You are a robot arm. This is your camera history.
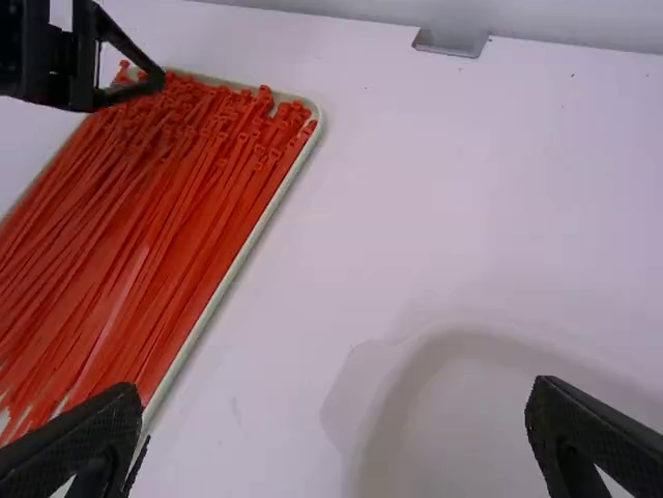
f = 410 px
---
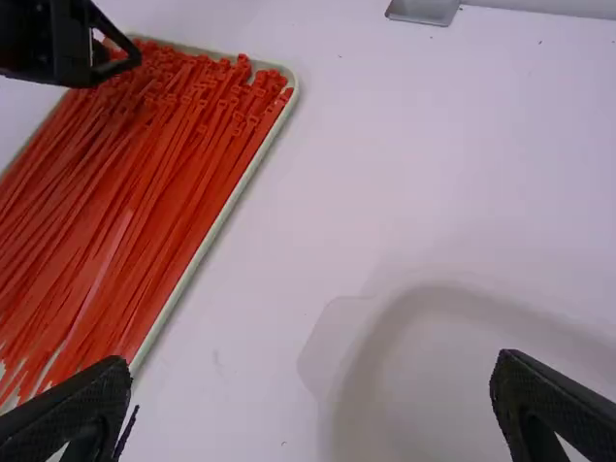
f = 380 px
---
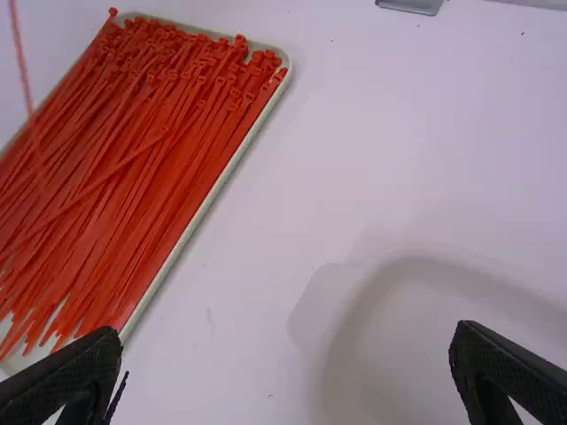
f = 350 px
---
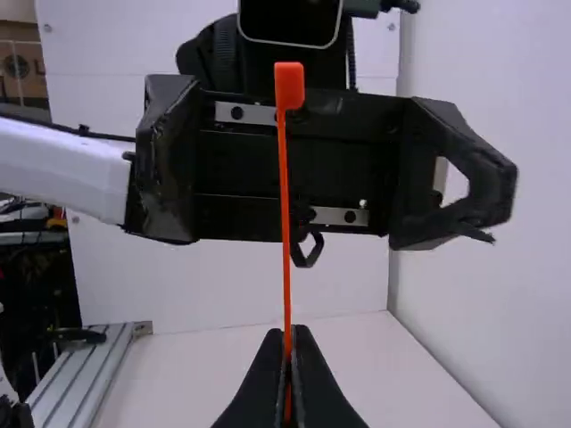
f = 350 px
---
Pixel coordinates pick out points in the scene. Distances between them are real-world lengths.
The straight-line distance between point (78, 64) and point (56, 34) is 6.7cm.
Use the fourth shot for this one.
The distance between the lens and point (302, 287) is 89.9cm.
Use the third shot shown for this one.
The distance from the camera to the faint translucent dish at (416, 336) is 23.4cm.
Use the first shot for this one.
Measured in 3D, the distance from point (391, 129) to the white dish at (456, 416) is 23.0cm.
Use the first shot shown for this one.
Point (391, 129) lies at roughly 34.7cm from the camera.
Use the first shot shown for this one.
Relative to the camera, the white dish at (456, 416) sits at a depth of 24.2cm.
